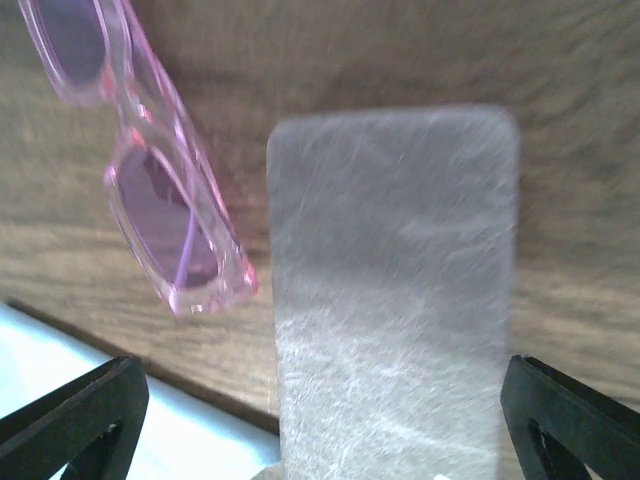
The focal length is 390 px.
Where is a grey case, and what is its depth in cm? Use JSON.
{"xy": [392, 202], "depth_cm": 10.3}
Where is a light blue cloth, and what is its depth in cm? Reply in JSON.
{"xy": [192, 440], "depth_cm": 17.0}
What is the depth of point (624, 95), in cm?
11.6
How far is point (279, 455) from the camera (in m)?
0.15
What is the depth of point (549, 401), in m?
0.08
